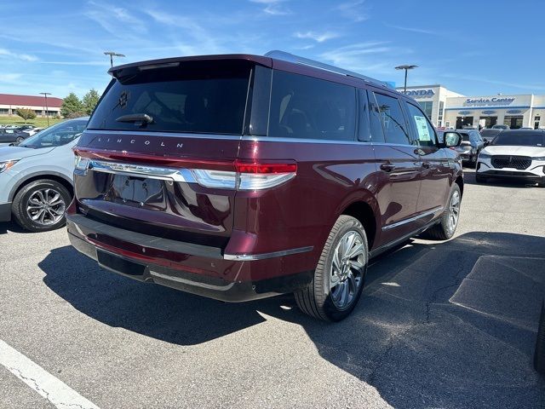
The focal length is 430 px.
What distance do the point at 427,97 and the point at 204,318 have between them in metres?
69.3

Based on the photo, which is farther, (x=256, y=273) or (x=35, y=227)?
(x=35, y=227)

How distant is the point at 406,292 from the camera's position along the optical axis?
4.30 meters

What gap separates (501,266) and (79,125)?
6.68 m

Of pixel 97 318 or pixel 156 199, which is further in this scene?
pixel 97 318

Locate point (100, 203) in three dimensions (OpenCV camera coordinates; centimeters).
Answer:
(-132, -1, 333)

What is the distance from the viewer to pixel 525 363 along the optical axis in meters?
3.06

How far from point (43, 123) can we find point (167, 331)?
3136 inches

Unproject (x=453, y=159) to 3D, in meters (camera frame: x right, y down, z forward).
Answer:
(2.56, -0.63, 6.13)

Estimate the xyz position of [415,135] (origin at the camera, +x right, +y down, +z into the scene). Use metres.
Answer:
(1.65, -0.79, 4.99)

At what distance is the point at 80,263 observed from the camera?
4.96 meters

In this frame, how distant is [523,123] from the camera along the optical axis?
63156 mm

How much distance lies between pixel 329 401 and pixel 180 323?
1.50m

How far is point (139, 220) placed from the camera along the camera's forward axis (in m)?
3.00

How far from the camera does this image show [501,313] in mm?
3885

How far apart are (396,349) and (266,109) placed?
1.98 m

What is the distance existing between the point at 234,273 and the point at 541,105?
73.3 meters

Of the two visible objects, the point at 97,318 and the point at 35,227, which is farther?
the point at 35,227

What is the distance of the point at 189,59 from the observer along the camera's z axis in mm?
3016

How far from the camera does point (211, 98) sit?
2896mm

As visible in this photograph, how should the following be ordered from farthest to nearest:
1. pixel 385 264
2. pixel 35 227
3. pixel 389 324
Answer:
pixel 35 227 > pixel 385 264 > pixel 389 324

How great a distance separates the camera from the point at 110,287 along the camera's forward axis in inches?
169

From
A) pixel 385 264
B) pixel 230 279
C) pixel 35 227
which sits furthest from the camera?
pixel 35 227
